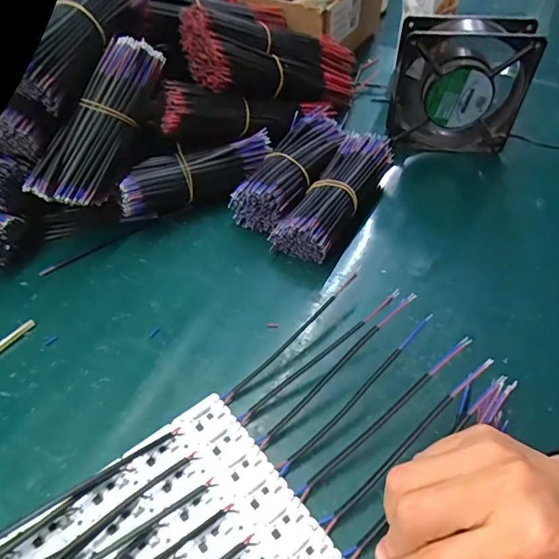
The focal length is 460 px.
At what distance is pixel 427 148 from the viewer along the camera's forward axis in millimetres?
493

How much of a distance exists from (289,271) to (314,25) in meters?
0.319

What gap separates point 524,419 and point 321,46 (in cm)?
41.2

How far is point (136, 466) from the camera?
28.3 centimetres

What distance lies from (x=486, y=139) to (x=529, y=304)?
0.200m

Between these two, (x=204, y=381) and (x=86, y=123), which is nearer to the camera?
(x=204, y=381)

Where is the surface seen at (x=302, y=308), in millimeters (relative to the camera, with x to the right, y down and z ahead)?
(18, 23, 363)

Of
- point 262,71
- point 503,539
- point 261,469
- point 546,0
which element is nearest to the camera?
point 503,539

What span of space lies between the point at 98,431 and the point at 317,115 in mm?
367

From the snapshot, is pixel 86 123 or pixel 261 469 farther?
pixel 86 123

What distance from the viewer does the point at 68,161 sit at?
36.5 cm

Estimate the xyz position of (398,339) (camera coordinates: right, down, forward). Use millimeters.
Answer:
(90, 45, 347)

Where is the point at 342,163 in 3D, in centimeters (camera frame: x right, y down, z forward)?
(5.9, -11.0, 43.5)

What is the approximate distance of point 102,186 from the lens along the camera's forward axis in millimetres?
379

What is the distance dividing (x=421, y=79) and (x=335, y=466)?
354mm

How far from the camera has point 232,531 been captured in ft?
0.848

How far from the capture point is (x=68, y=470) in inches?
11.23

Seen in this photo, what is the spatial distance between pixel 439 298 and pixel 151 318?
0.228 meters

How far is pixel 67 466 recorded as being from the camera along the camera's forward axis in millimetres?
287

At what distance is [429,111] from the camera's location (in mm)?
459

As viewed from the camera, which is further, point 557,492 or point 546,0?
point 546,0

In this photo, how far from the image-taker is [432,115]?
461mm

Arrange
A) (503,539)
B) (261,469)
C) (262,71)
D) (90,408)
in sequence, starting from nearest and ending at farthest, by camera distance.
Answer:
1. (503,539)
2. (261,469)
3. (90,408)
4. (262,71)
